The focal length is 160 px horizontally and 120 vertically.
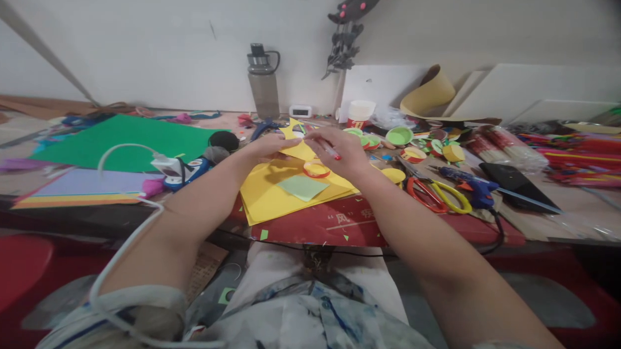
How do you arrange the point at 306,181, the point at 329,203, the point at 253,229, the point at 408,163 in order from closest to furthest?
the point at 253,229 < the point at 329,203 < the point at 306,181 < the point at 408,163

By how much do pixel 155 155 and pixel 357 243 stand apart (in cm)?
38.8

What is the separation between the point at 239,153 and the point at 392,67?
0.561 meters

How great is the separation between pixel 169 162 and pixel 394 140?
21.12 inches

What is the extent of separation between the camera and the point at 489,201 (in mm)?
302

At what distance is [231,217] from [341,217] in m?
0.241

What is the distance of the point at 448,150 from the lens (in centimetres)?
42.8

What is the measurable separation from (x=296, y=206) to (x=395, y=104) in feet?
1.743

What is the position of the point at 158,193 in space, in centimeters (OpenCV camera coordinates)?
(-31.1, 5.1, 30.5)

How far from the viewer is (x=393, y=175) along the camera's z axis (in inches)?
14.06

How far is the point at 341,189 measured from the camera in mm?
323

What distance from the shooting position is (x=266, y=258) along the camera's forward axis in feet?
1.420

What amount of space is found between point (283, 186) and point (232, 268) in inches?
36.09

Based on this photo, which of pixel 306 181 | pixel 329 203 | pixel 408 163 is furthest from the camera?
pixel 408 163

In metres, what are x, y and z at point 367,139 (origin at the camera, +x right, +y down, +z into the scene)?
(0.157, -0.129, 0.446)

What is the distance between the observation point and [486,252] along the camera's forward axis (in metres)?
0.284

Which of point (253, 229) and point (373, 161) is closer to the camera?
point (253, 229)

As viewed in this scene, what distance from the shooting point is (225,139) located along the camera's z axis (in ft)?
1.342

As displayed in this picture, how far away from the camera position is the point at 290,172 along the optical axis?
358 mm

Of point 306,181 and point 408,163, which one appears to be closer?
point 306,181

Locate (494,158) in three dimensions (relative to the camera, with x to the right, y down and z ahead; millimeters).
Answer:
(484, -55, 442)

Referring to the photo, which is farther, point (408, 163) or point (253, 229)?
point (408, 163)

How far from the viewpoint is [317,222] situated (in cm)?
26.4
